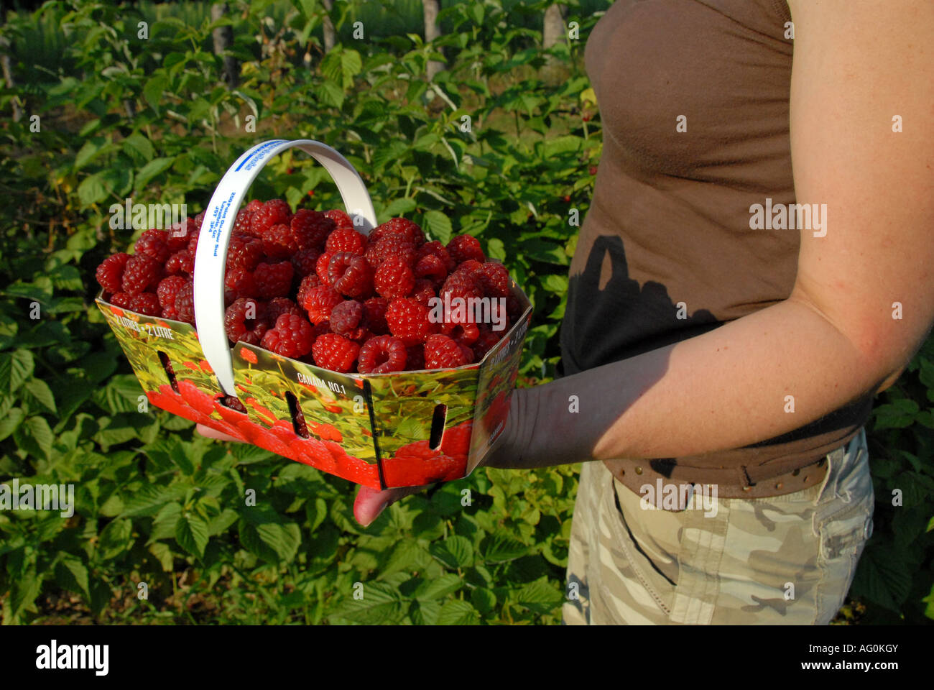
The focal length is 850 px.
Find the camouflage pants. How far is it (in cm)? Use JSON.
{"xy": [719, 553], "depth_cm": 55.3}
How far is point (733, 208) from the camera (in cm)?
50.3
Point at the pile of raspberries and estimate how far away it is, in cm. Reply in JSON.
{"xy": [327, 289], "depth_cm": 46.4}
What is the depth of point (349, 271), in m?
0.454
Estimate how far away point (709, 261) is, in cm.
52.8
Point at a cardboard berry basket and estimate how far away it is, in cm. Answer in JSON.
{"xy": [309, 394], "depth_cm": 43.5}
